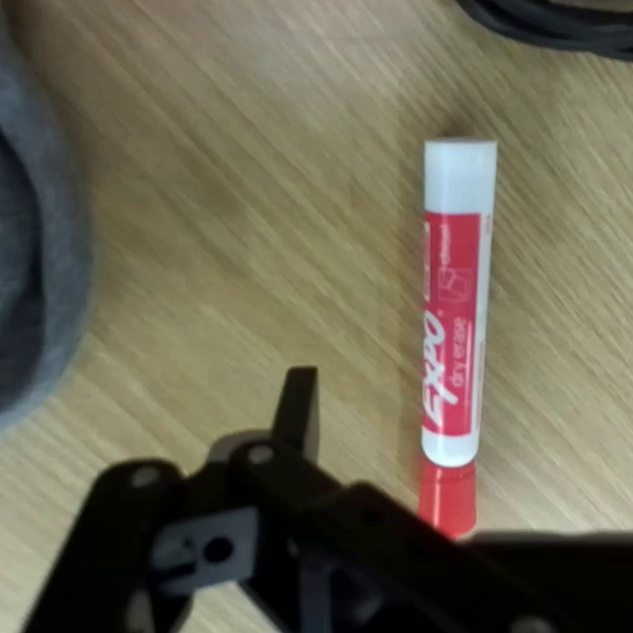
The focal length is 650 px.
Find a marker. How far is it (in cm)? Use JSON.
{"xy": [453, 326], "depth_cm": 17.1}
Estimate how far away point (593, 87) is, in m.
0.171
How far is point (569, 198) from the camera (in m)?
0.180
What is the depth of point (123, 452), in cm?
19.2
